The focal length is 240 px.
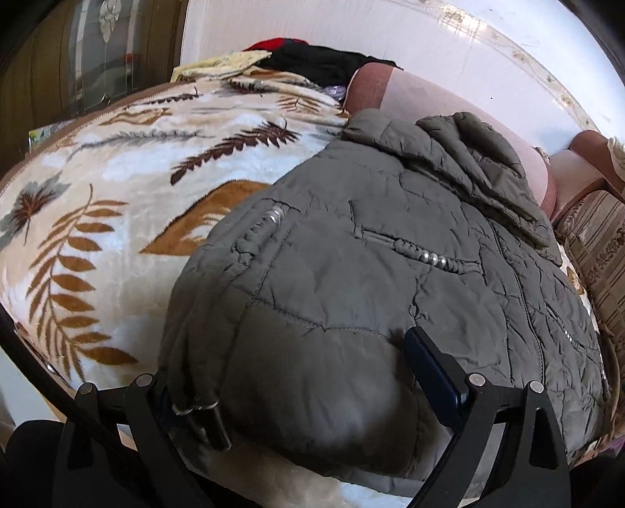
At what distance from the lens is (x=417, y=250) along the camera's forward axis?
17.6 centimetres

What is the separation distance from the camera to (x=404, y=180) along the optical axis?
0.836ft

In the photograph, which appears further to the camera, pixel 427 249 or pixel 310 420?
pixel 427 249

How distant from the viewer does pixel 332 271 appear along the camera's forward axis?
5.02 inches

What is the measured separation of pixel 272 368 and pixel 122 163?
0.292 m

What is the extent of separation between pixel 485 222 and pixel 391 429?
0.307 meters

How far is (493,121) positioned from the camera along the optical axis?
50.3cm

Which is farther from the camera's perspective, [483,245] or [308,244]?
[483,245]

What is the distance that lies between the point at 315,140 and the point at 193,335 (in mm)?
351

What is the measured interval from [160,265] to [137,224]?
0.170ft

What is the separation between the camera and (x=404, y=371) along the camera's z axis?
9.2 cm

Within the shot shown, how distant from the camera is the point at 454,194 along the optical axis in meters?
0.289

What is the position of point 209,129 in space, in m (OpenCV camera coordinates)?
(-0.147, -0.191, 0.289)

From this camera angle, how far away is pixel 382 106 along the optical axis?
538 mm

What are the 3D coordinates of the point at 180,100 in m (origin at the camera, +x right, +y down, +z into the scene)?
(-0.307, -0.377, 0.409)

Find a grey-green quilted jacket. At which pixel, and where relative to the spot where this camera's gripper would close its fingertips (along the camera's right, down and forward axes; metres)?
(371, 274), offset (0.036, -0.027, 0.009)

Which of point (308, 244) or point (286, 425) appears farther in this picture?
point (308, 244)

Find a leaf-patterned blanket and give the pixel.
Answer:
(98, 203)

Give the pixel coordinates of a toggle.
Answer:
[203, 418]

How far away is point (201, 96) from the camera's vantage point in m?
0.447
